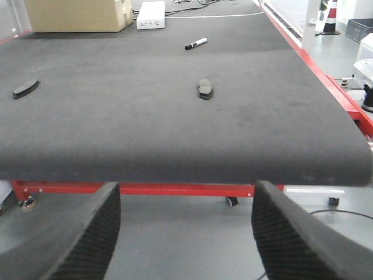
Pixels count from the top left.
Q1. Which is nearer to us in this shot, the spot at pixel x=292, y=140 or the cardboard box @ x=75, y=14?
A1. The spot at pixel x=292, y=140

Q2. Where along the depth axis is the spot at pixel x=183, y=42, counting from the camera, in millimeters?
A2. 1205 mm

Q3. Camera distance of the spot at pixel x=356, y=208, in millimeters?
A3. 1434 mm

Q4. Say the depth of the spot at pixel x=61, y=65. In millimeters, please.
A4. 1015 mm

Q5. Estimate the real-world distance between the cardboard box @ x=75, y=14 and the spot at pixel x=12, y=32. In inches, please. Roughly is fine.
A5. 16 in

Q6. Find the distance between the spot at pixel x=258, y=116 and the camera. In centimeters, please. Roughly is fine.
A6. 64 cm

